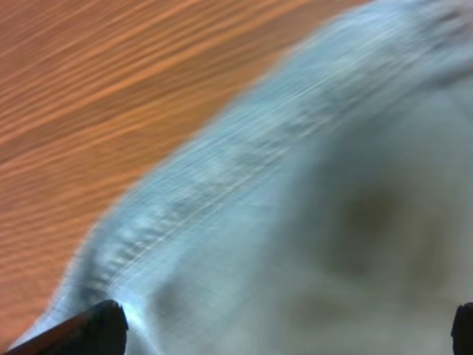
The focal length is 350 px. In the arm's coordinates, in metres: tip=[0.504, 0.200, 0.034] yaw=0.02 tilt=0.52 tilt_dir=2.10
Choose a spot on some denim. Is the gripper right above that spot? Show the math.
Denim: pixel (403, 187)
Spot straight below the gripper: (315, 287)
Error right in the image ≈ 0.031 m
Error up in the image ≈ 0.037 m
Image right, in the arm's axes = (cos(yaw), sin(yaw)) = (cos(0.02), sin(0.02)) = (1.000, 0.020)
Image up, in the arm's axes = (-sin(yaw), cos(yaw)) = (-0.020, 1.000)
Move = error right × image right + error up × image up = 0.031 × (1.000, 0.020) + 0.037 × (-0.020, 1.000) = (0.030, 0.038) m
Goal = tip + move = (0.504, 0.200) + (0.030, 0.038) = (0.534, 0.238) m
Distance to move = √(0.030² + 0.038²) = 0.048 m
Lined up (within 0.02 m)? 0.048 ≥ 0.02, so no
